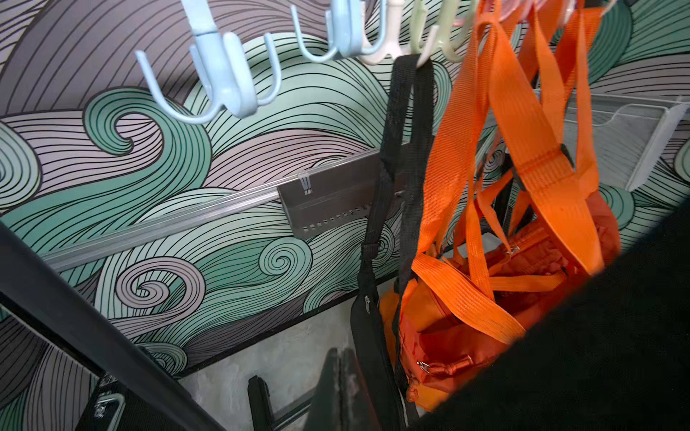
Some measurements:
Comparing the spot at (68, 367) with the spot at (435, 200), the object at greater depth is the spot at (68, 367).
In camera coordinates, the spot at (331, 125) has a depth of 21 inches.
In the comparison between the spot at (211, 68) and the spot at (126, 227), the closer to the camera is the spot at (211, 68).
In this image, the depth of the pastel hooks at (227, 89) is roughly 6 inches.
